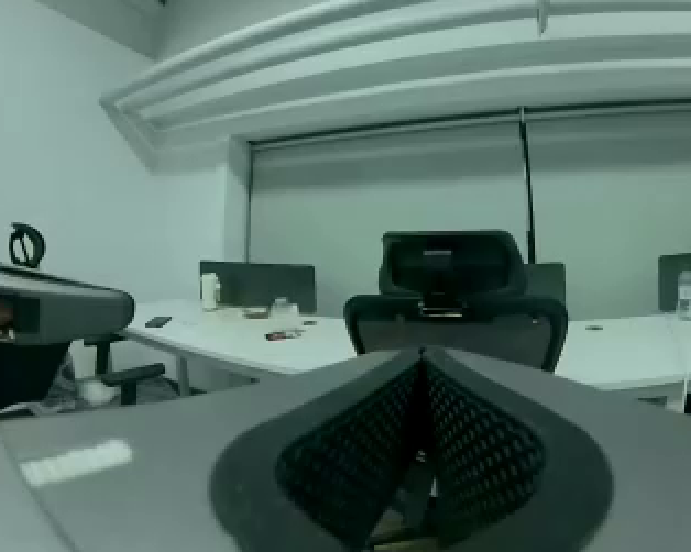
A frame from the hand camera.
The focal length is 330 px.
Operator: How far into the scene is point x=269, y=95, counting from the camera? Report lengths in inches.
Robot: 69.0 inches.
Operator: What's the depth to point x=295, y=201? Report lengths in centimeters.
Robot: 200.5 centimeters.
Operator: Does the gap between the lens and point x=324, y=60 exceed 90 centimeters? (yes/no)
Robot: Yes.
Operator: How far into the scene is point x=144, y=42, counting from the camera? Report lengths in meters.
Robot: 2.156 meters.
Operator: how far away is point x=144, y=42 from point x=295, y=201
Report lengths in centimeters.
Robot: 191.1 centimeters.
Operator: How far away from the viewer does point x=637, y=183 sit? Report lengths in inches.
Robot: 44.4 inches.
